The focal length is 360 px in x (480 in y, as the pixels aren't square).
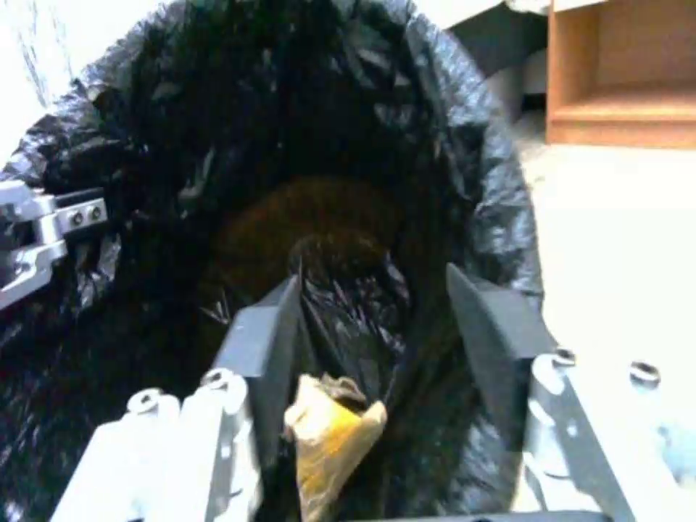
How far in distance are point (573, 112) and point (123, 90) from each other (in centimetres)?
113.2

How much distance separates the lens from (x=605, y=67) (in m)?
1.14

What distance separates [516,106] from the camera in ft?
3.98

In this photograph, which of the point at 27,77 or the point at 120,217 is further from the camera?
the point at 27,77

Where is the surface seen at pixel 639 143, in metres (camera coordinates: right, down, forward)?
(0.738, -0.214, 0.894)

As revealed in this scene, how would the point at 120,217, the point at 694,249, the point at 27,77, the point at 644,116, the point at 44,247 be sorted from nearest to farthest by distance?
the point at 44,247, the point at 120,217, the point at 27,77, the point at 694,249, the point at 644,116

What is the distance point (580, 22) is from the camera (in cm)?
101.4

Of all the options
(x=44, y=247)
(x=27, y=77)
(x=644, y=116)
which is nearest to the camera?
(x=44, y=247)

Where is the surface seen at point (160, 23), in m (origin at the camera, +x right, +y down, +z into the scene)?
(-0.108, -0.101, 0.206)

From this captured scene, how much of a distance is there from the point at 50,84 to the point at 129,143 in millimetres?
253

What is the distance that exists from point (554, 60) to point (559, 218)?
1.463ft

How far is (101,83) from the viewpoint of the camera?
0.645ft

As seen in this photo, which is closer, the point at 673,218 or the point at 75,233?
the point at 75,233

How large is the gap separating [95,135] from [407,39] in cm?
18.1

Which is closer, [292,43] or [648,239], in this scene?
[292,43]

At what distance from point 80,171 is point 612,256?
71.2 centimetres

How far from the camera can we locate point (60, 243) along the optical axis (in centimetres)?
18.7

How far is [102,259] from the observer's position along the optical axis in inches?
8.96

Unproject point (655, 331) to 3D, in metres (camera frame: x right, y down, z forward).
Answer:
(0.396, 0.073, 0.456)

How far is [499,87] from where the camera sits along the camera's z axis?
1.05 m

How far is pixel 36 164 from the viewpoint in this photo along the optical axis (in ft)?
0.60

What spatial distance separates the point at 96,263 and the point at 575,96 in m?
1.25

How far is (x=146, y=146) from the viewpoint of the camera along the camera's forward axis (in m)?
0.23
